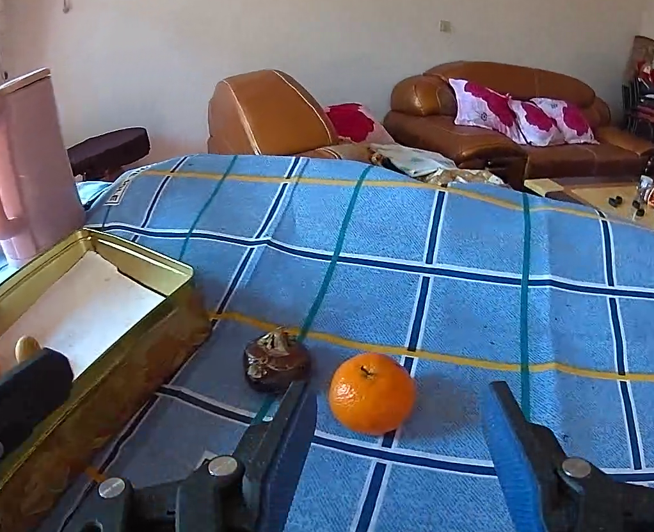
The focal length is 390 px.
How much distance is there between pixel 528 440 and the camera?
0.245 ft

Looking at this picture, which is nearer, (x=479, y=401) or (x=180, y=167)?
(x=479, y=401)

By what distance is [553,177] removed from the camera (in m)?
1.988

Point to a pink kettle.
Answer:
(24, 162)

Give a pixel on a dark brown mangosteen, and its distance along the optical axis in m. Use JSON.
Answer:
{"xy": [277, 362], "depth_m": 0.229}

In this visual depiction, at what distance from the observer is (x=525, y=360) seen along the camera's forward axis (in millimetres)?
233

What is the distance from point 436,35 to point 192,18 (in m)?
1.631

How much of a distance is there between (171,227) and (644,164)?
3.232 metres

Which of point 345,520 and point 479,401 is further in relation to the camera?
point 479,401

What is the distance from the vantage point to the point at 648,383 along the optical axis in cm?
19.4

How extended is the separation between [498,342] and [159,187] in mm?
388

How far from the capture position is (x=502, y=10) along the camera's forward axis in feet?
7.647

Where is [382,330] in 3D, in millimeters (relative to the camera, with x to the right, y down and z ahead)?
(39, 45, 271)

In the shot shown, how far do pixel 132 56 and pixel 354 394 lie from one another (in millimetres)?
2520

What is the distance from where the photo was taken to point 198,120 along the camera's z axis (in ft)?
7.498

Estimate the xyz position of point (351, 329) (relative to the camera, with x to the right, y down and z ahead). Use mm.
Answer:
(17, 45, 277)

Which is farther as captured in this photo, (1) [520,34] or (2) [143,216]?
(1) [520,34]

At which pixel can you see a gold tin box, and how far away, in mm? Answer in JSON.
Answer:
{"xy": [136, 354], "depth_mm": 221}

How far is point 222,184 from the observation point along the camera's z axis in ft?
1.333

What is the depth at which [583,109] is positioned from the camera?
2506 millimetres
